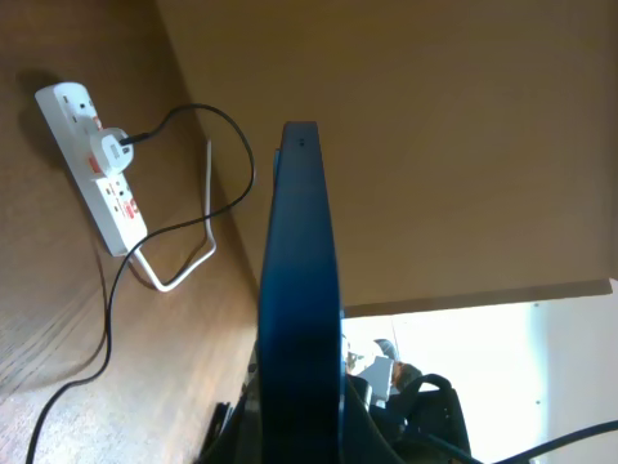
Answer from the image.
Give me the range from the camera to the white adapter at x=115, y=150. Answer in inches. 18.4 in.
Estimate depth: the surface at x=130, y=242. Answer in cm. 52.6 cm.
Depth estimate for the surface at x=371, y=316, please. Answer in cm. 101.8 cm.
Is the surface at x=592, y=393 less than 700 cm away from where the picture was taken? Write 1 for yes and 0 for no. 1
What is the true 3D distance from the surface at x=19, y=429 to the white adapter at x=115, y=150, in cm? 28.8 cm.
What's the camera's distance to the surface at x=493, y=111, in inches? 30.2 in.
